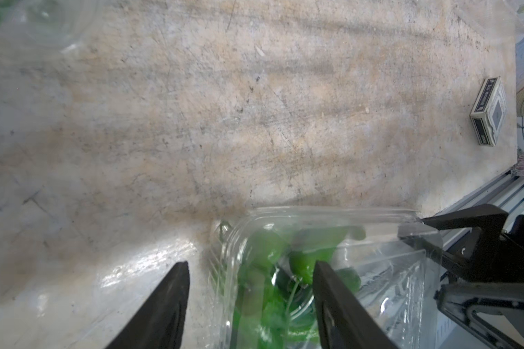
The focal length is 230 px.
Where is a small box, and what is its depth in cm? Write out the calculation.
Pixel: (489, 110)
Endpoints: (479, 142), (500, 78)
Span in pixels = √((500 − 479)² + (142 − 78)²) = 67 px
Physical span ≈ 10.4 cm
Distance = focal length × physical span ÷ span in pixels = 230 × 10.4 ÷ 67 = 35.7 cm
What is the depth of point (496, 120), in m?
0.371
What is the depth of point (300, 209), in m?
0.194
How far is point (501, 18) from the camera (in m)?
0.431
